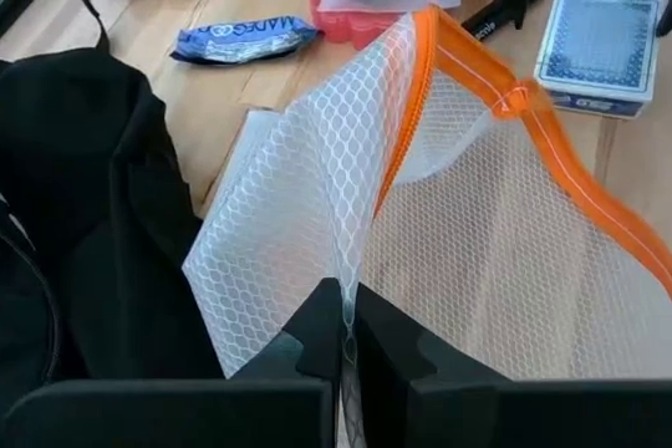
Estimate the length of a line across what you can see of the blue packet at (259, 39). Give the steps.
Actual size ~ 12.6 cm
Endpoints: (175, 50), (316, 33)
Size in pixels = sqrt((316 - 175)**2 + (50 - 33)**2) = 142 px
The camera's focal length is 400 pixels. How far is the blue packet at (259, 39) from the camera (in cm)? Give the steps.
Distance = focal length * actual size / size in pixels = 400 * 12.6 / 142 = 35.5 cm
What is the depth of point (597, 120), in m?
0.258
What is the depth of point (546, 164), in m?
0.250
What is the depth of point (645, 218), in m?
0.225
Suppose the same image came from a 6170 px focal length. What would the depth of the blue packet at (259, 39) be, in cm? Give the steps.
Distance = focal length * actual size / size in pixels = 6170 * 12.6 / 142 = 547.5 cm
